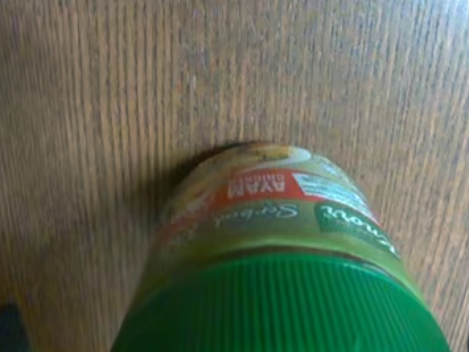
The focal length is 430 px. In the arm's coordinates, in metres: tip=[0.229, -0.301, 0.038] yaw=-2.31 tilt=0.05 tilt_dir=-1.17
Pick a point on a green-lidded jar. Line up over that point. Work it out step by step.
Green-lidded jar: pixel (279, 318)
Spot straight below the gripper: (248, 218)
Offset right in the image ≈ 0.003 m
Offset up in the image ≈ 0.026 m, after correcting for the viewing angle (in raw pixels, the point is below the landing spot)
Image right, in the arm's axes = (cos(yaw), sin(yaw)) = (cos(-2.31), sin(-2.31)) = (-0.674, -0.739)
Image up, in the arm's axes = (-sin(yaw), cos(yaw)) = (0.739, -0.674)
Move = offset right * image right + offset up * image up = 0.003 * (-0.674, -0.739) + 0.026 * (0.739, -0.674) = (0.017, -0.020) m
New position = tip + move = (0.229, -0.301) + (0.017, -0.020) = (0.246, -0.321) m
Distance to move = sqrt(0.017^2 + (-0.020)^2) = 0.026 m
Lined up already (within 0.02 m)? 0.026 >= 0.02, so no
